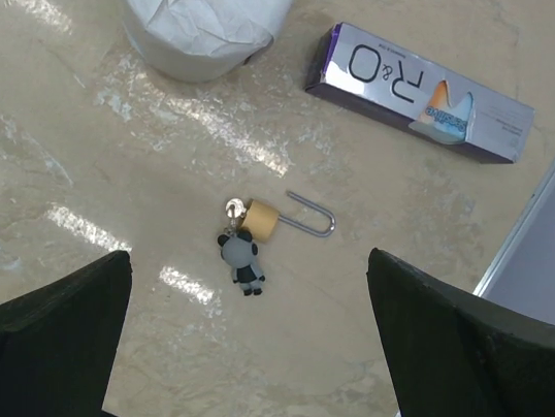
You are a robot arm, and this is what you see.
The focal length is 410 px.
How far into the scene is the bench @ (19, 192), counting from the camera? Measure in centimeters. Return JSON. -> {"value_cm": 30.0}
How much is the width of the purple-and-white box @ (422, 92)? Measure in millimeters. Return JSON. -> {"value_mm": 53}
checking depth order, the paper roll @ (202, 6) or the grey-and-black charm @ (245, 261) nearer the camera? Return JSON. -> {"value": "paper roll"}
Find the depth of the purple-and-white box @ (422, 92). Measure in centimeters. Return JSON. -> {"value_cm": 31.0}
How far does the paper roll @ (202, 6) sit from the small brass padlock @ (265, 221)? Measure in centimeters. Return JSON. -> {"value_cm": 17.2}
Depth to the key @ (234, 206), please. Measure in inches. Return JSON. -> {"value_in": 13.2}
